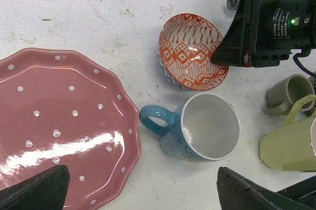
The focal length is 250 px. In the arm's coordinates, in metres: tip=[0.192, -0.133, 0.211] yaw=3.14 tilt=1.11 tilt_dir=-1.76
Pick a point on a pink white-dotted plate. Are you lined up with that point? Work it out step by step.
Pink white-dotted plate: at (42, 130)
Going straight down, the gripper lands at: (100, 180)
Error right in the image ≈ -0.067 m
Error up in the image ≈ 0.053 m
Image right, in the arm's axes = (cos(yaw), sin(yaw)) = (cos(3.14), sin(3.14)) = (-1.000, 0.002)
Image up, in the arm's axes = (-sin(yaw), cos(yaw)) = (-0.002, -1.000)
Move = error right × image right + error up × image up = -0.067 × (-1.000, 0.002) + 0.053 × (-0.002, -1.000) = (0.067, -0.053) m
Goal = tip + move = (0.192, -0.133) + (0.067, -0.053) = (0.259, -0.186) m
Length of the move = √(0.067² + (-0.053)²) = 0.085 m
Lined up (within 0.02 m)? 0.085 ≥ 0.02, so no
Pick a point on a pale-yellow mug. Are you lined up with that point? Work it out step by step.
Pale-yellow mug: at (307, 142)
Going straight down, the gripper lands at: (100, 180)
Error right in the image ≈ 0.268 m
Error up in the image ≈ 0.054 m
Image right, in the arm's axes = (cos(yaw), sin(yaw)) = (cos(3.14), sin(3.14)) = (-1.000, 0.002)
Image up, in the arm's axes = (-sin(yaw), cos(yaw)) = (-0.002, -1.000)
Move = error right × image right + error up × image up = 0.268 × (-1.000, 0.002) + 0.054 × (-0.002, -1.000) = (-0.268, -0.053) m
Goal = tip + move = (0.192, -0.133) + (-0.268, -0.053) = (-0.076, -0.186) m
Length of the move = √((-0.268)² + (-0.053)²) = 0.273 m
Lined up (within 0.02 m)? 0.273 ≥ 0.02, so no
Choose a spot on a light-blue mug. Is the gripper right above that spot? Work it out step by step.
Light-blue mug: at (199, 127)
Going straight down, the gripper lands at: (100, 180)
Error right in the image ≈ 0.140 m
Error up in the image ≈ 0.078 m
Image right, in the arm's axes = (cos(yaw), sin(yaw)) = (cos(3.14), sin(3.14)) = (-1.000, 0.002)
Image up, in the arm's axes = (-sin(yaw), cos(yaw)) = (-0.002, -1.000)
Move = error right × image right + error up × image up = 0.140 × (-1.000, 0.002) + 0.078 × (-0.002, -1.000) = (-0.140, -0.078) m
Goal = tip + move = (0.192, -0.133) + (-0.140, -0.078) = (0.052, -0.211) m
Length of the move = √((-0.140)² + (-0.078)²) = 0.160 m
Lined up (within 0.02 m)? 0.160 ≥ 0.02, so no
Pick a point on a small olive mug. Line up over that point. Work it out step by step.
Small olive mug: at (286, 92)
Going straight down, the gripper lands at: (100, 180)
Error right in the image ≈ 0.301 m
Error up in the image ≈ 0.149 m
Image right, in the arm's axes = (cos(yaw), sin(yaw)) = (cos(3.14), sin(3.14)) = (-1.000, 0.002)
Image up, in the arm's axes = (-sin(yaw), cos(yaw)) = (-0.002, -1.000)
Move = error right × image right + error up × image up = 0.301 × (-1.000, 0.002) + 0.149 × (-0.002, -1.000) = (-0.301, -0.148) m
Goal = tip + move = (0.192, -0.133) + (-0.301, -0.148) = (-0.109, -0.281) m
Length of the move = √((-0.301)² + (-0.148)²) = 0.335 m
Already lined up (within 0.02 m)? 0.335 ≥ 0.02, so no
